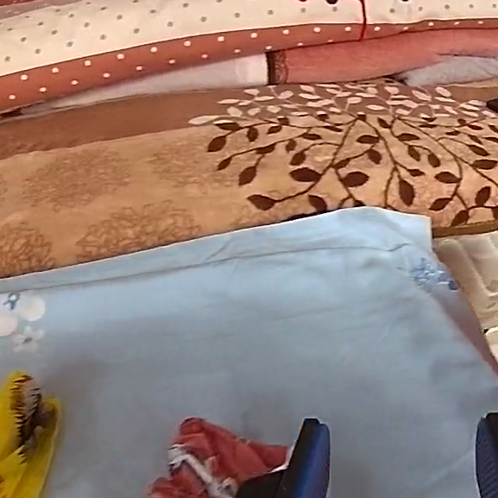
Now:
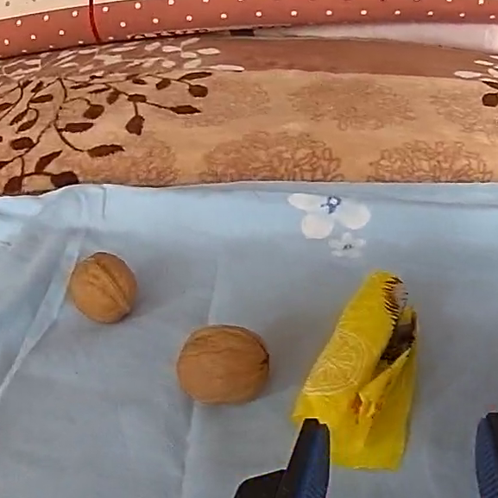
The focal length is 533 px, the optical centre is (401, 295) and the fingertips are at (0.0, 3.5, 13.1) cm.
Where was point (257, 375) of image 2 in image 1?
out of view
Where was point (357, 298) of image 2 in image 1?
out of view
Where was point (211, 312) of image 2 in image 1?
out of view
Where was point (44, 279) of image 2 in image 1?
out of view
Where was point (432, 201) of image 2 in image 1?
[109, 277]
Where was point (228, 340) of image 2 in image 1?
out of view
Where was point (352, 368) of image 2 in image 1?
out of view
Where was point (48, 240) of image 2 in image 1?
out of view
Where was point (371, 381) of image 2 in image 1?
[8, 475]
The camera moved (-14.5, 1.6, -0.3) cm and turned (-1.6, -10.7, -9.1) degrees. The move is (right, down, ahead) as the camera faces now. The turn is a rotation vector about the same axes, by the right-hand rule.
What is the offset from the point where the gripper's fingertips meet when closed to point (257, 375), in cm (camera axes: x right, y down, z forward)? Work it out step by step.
In image 1: out of view, so can't triangulate
Estimated depth: about 20.4 cm
Right of the camera: about -5.7 cm
Down from the camera: about 3.2 cm
Offset = (right, down, depth) - fingertips = (-5.7, 3.2, 20.4) - (0.0, 3.5, 13.1) = (-5.7, -0.3, 7.3) cm
Would closing now pinch that exact spot? no
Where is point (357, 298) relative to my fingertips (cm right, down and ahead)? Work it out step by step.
In image 1: out of view, so can't triangulate
Estimated depth: about 24.0 cm
Right of the camera = (x - centre x) * depth / focal length = (357 - 401) * 24.0 / 533 = -2.0 cm
Down from the camera = (y - centre y) * depth / focal length = (298 - 295) * 24.0 / 533 = 0.1 cm
Offset = (right, down, depth) - fingertips = (-2.0, 0.1, 24.0) - (0.0, 3.5, 13.1) = (-2.0, -3.4, 10.9) cm
Would closing now pinch that exact spot? no
